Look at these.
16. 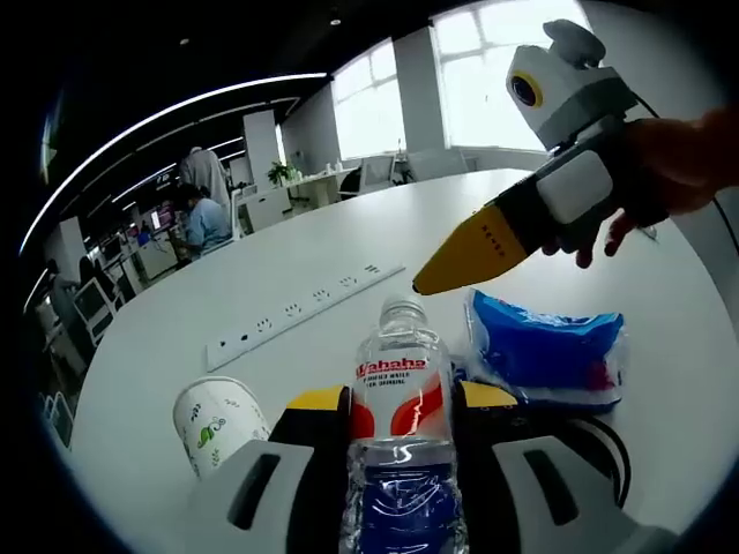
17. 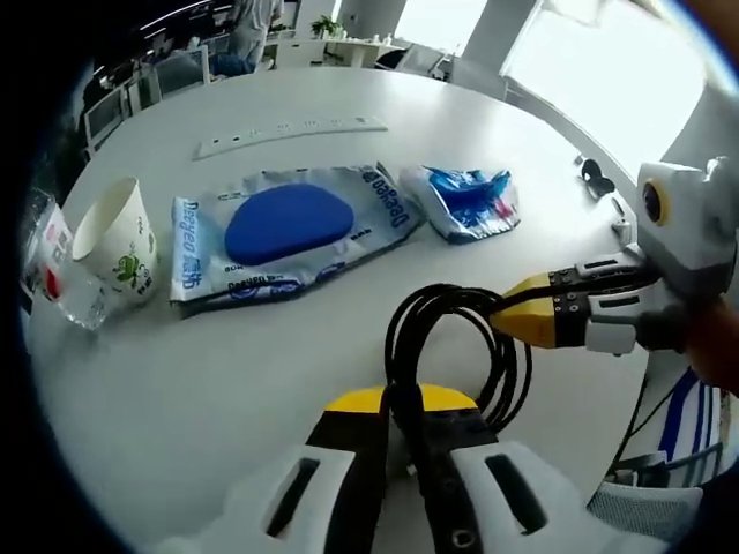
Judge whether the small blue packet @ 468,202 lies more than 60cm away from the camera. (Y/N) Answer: N.
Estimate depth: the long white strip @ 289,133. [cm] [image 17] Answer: 27.1
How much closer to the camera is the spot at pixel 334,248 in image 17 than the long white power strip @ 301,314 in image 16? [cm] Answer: 9.6
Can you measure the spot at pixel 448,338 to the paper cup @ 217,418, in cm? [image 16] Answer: 19.1
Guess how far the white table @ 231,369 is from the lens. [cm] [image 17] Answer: 12.4
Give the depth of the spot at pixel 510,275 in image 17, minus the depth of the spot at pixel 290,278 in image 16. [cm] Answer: -13.6
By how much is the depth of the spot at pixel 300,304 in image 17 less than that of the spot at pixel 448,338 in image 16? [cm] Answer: 5.4
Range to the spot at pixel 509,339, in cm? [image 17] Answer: 15.9
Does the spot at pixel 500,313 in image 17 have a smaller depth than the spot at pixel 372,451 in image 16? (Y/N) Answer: N.
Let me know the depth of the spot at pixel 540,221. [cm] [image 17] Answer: 31.3
